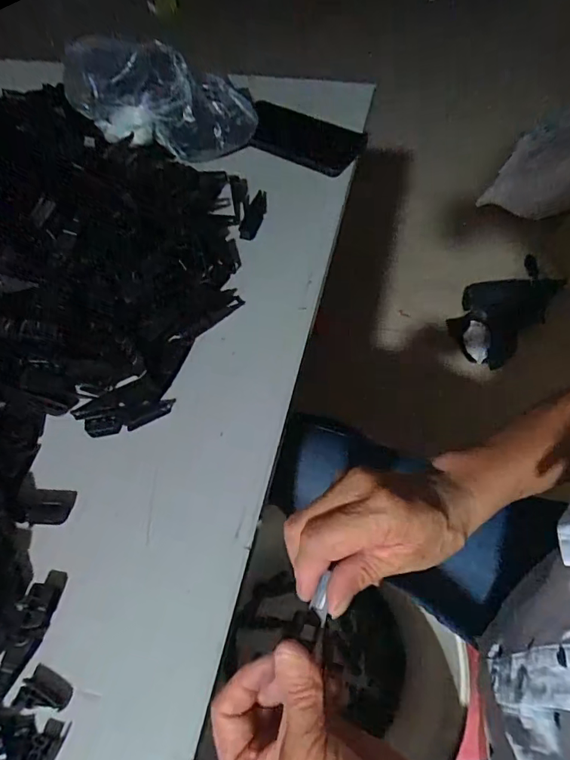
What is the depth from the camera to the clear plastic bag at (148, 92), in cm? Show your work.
Edge pixels: (63, 69), (257, 127)
Physical size parallel to the image plane: about 22.3 cm
Size in pixels = sqrt((257 - 63)^2 + (127 - 69)^2) = 202 px
Focal length: about 470 px
Distance = focal length * physical size / size in pixels = 470 * 22.3 / 202 = 51.9 cm
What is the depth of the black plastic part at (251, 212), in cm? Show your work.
Edge pixels: (263, 191), (243, 239)
Physical size parallel to the image plane: about 5.7 cm
Size in pixels = sqrt((263 - 243)^2 + (239 - 191)^2) = 52 px
Distance = focal length * physical size / size in pixels = 470 * 5.7 / 52 = 51.5 cm
